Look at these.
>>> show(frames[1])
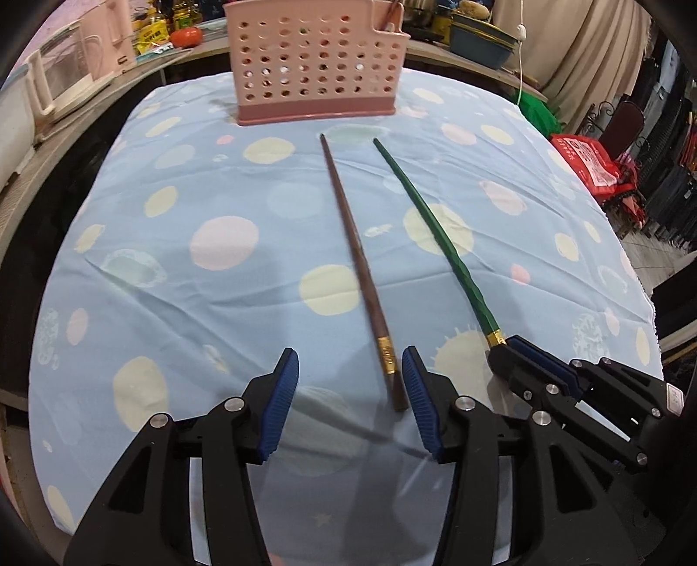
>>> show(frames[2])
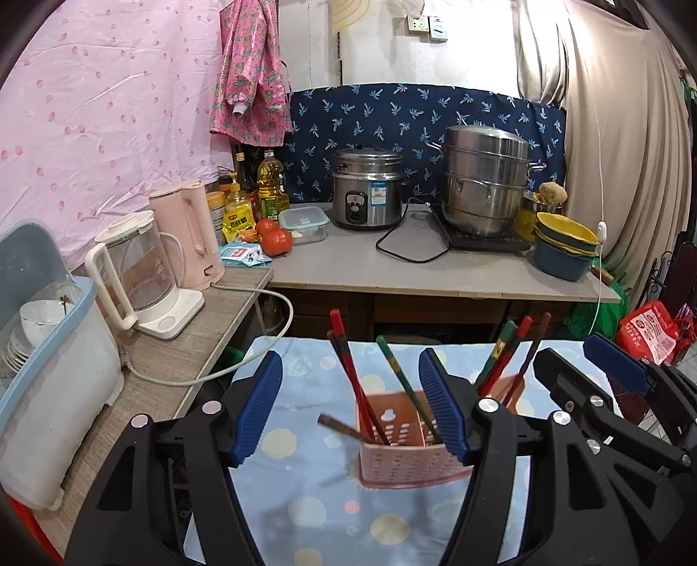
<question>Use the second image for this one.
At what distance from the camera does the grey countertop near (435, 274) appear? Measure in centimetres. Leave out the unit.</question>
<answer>64.3</answer>
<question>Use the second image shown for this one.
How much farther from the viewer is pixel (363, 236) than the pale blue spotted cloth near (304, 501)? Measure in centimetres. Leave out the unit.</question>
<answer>59.3</answer>
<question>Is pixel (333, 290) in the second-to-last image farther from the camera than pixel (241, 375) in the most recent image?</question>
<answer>no</answer>
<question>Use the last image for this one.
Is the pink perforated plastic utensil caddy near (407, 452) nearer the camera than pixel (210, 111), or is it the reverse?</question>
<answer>pink perforated plastic utensil caddy near (407, 452)</answer>
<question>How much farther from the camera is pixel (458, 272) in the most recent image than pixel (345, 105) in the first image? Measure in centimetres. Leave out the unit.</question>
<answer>40.2</answer>
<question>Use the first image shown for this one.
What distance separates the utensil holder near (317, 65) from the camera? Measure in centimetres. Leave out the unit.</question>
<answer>19.7</answer>
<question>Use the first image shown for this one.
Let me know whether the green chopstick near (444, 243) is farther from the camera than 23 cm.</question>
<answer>no</answer>
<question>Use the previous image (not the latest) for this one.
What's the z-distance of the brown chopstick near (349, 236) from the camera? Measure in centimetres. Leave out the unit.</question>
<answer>17.2</answer>
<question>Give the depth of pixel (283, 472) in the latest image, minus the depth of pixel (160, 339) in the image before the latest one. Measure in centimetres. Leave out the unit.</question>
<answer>16.1</answer>
